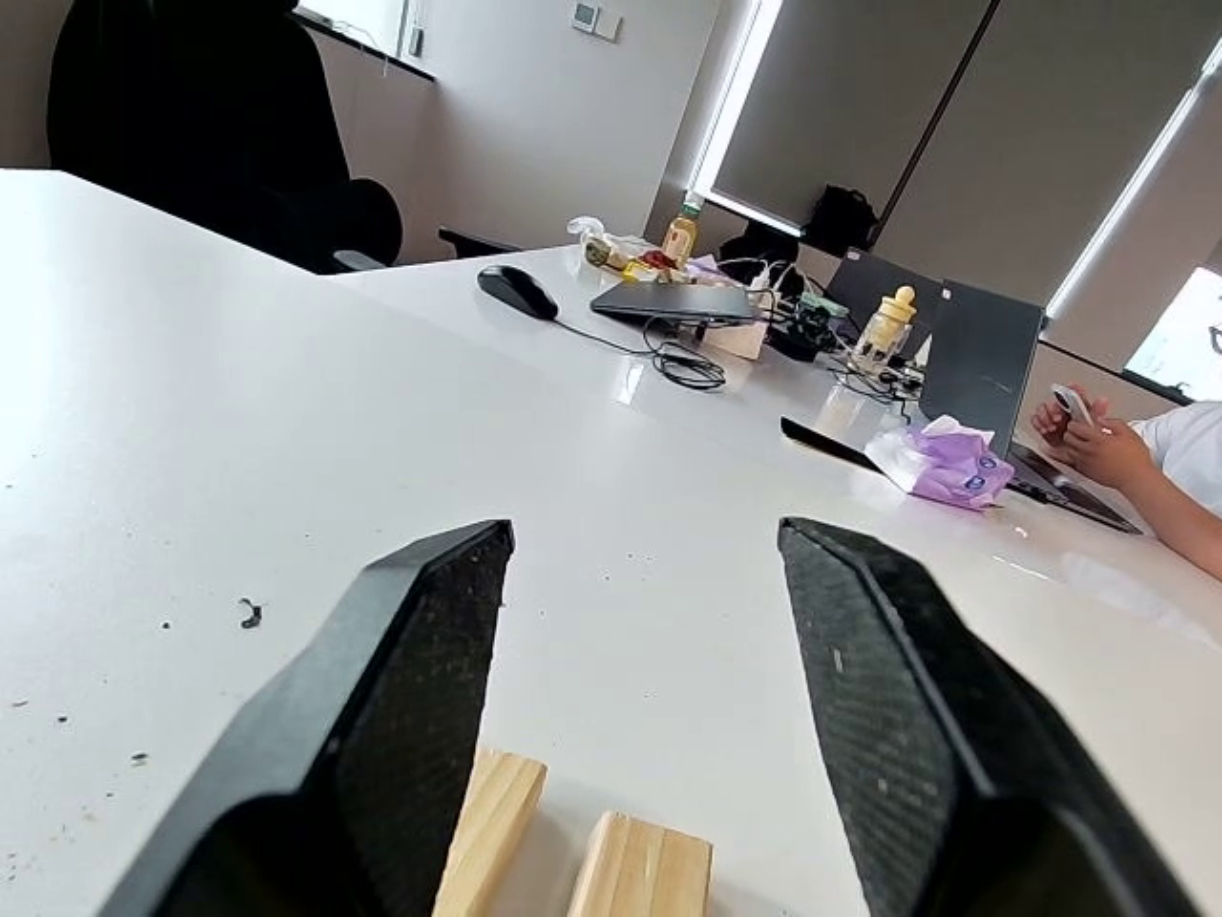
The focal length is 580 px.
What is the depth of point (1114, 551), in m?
0.72
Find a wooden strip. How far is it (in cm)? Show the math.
Location: (646, 870)
Opposite edges: (585, 864), (711, 864)
Size in the image = 711 − 585 = 126 px
Actual size ≈ 3.6 cm
Depth = focal length × actual size / size in the image = 580 × 3.6 / 126 = 16.6 cm
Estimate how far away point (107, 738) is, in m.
0.15
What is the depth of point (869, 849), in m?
0.07
